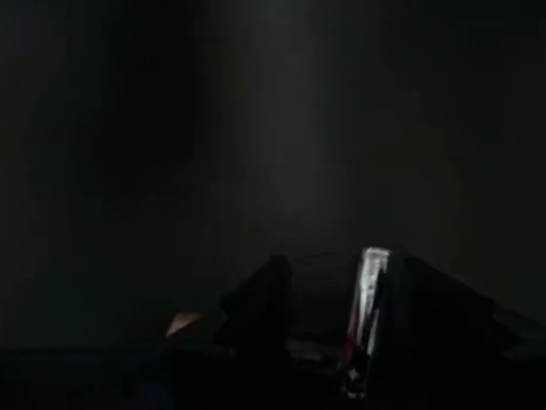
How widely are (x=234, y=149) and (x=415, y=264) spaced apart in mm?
74

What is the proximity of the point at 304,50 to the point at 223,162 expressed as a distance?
0.183 ft

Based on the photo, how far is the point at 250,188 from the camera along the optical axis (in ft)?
0.425

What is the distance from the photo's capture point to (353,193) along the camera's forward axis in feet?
0.420

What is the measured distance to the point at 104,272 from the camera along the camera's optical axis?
0.123 m

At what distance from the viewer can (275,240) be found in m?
0.124

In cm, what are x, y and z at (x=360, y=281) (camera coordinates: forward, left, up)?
(11.9, -2.9, -2.5)

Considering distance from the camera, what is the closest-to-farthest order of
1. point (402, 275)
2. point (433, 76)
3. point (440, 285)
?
point (440, 285) → point (402, 275) → point (433, 76)

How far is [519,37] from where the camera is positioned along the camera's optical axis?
0.144 metres

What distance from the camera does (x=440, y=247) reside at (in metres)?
0.122

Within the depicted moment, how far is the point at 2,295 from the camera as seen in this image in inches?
4.82

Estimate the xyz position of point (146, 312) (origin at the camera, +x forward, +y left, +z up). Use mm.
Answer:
(119, 40, -34)

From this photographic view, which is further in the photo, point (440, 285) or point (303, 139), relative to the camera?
point (303, 139)

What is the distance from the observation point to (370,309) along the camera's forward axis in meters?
0.117

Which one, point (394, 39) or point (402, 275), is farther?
point (394, 39)

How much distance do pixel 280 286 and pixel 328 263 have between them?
0.121ft

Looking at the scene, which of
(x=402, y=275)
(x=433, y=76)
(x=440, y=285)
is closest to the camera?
(x=440, y=285)

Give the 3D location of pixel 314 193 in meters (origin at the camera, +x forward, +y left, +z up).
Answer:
(0.128, -0.015, 0.004)

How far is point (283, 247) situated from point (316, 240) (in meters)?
0.011

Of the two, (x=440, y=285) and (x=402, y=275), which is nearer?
(x=440, y=285)

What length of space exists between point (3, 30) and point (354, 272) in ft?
0.527

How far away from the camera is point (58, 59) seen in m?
0.146
